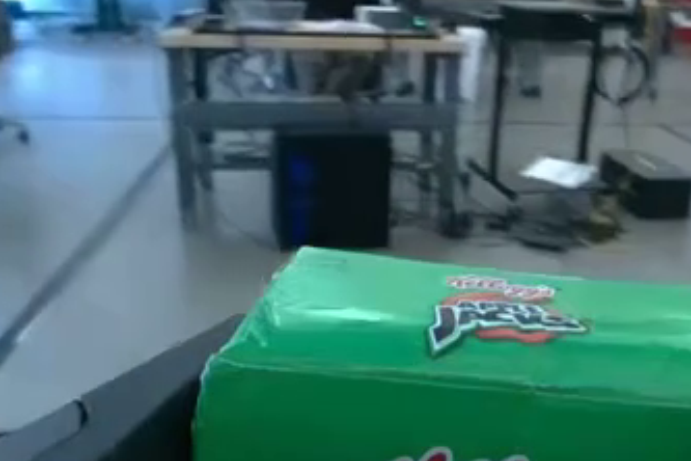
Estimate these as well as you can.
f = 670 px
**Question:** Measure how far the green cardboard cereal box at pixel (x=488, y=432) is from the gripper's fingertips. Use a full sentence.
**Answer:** The separation between the fingertips and the green cardboard cereal box measures 0.035 m.

